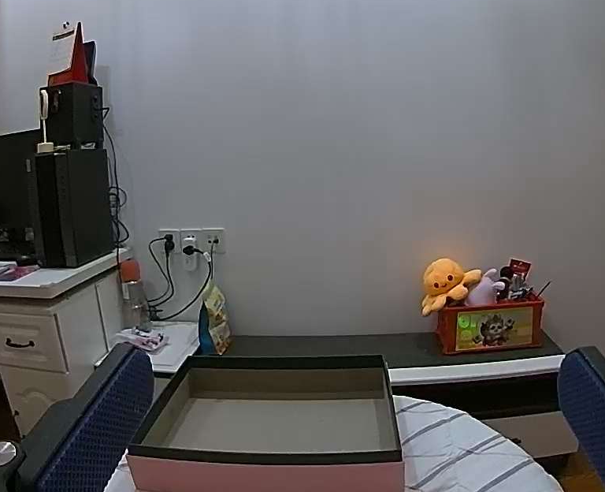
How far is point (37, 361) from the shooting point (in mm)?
1216

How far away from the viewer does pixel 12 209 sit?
60.87 inches

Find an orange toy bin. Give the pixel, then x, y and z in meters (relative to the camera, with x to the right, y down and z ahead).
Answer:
(488,324), at (0.554, 0.242, 1.375)

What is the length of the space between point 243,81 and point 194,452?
1329 mm

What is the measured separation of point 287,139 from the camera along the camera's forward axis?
1547 millimetres

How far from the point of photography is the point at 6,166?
152.4 cm

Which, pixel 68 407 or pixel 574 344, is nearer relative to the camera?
pixel 68 407

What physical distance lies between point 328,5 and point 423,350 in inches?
45.46

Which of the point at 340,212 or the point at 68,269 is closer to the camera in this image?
the point at 68,269

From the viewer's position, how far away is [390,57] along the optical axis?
1463 millimetres

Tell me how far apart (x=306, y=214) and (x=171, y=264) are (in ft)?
1.66

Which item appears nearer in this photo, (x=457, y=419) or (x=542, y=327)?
(x=457, y=419)

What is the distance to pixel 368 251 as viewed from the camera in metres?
1.58

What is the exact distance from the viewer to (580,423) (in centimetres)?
9.3

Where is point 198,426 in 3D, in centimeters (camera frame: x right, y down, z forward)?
(-13.0, 22.1, 56.1)

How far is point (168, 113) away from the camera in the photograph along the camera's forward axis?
1578 millimetres

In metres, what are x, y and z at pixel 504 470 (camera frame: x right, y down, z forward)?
(0.197, 0.231, 0.424)

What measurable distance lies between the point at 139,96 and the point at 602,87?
5.334 ft
